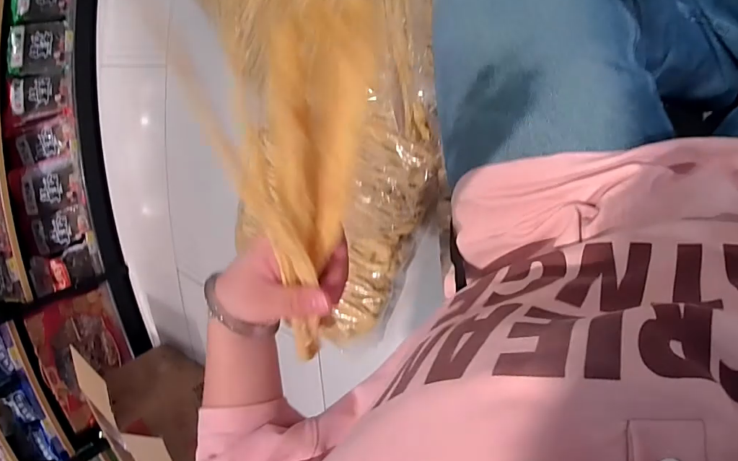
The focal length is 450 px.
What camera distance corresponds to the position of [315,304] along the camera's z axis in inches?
10.46

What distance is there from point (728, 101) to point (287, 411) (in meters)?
0.579

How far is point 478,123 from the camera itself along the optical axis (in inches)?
14.64

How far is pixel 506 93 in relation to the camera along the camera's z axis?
34.4 cm

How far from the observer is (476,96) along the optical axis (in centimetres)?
36.5

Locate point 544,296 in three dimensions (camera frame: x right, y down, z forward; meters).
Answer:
(0.093, 0.037, 0.226)

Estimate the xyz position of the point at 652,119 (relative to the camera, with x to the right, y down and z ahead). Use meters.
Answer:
(0.249, -0.097, 0.329)

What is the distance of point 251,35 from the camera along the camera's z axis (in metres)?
0.677

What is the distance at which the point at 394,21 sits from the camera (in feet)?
1.855

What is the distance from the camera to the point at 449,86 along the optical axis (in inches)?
15.24

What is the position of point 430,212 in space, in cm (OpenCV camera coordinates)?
(10.1, -2.9, 72.6)

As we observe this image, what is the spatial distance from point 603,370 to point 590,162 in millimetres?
227

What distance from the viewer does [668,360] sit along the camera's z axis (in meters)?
0.136

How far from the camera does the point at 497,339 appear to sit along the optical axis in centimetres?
19.2
